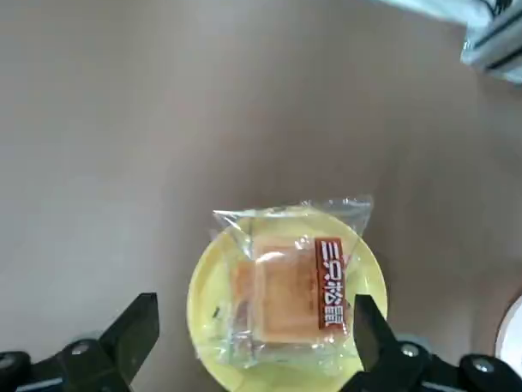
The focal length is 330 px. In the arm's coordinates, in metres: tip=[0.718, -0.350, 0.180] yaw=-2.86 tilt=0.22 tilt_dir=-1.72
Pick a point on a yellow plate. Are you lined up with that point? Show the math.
Yellow plate: pixel (208, 286)
Going straight down, the gripper lands at: (255, 270)
Gap right in the image ≈ -0.044 m
Gap up in the image ≈ -0.030 m
Image right, in the arm's axes = (cos(yaw), sin(yaw)) = (cos(-2.86), sin(-2.86)) = (-0.961, -0.278)
Image up, in the arm's axes = (-sin(yaw), cos(yaw)) = (0.278, -0.961)
Move = gap right × image right + gap up × image up = -0.044 × (-0.961, -0.278) + (-0.030) × (0.278, -0.961) = (0.034, 0.041) m
Goal = tip + move = (0.718, -0.350) + (0.034, 0.041) = (0.752, -0.309) m
Distance to move = √(0.034² + 0.041²) = 0.053 m
Lined up (within 0.02 m)? 0.053 ≥ 0.02, so no
